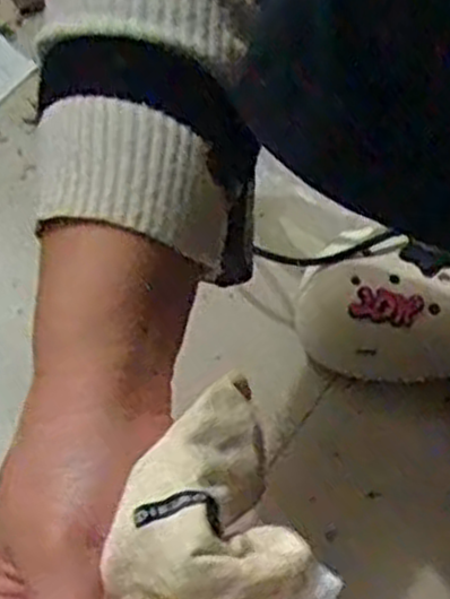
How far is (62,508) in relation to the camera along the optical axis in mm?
275

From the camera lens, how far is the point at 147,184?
0.312m

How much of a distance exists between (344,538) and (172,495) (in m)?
0.305

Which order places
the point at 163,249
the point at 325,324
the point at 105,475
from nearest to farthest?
the point at 105,475
the point at 163,249
the point at 325,324

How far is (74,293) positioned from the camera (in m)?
0.302

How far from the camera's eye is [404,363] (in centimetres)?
57.2

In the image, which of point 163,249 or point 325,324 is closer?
point 163,249

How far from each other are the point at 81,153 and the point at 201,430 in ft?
0.333

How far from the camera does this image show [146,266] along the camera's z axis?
1.008ft

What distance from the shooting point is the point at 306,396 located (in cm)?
56.9

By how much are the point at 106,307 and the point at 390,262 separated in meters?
0.284

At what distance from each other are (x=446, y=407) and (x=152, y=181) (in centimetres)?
32.5

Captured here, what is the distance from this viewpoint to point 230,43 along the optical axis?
328mm

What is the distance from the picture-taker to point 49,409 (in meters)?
0.291

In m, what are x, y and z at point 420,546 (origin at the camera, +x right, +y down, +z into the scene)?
(0.120, 0.152, 0.551)

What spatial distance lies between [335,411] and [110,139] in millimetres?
305

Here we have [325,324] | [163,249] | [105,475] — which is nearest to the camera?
[105,475]

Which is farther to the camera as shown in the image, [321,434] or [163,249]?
[321,434]

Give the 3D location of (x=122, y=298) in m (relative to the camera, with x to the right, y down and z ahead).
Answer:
(-0.034, 0.000, 0.301)

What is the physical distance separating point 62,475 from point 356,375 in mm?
323

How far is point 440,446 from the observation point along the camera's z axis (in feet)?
1.859

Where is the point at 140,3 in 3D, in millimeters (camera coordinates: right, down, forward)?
(-29, -98, 317)

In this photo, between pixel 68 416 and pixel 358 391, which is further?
pixel 358 391
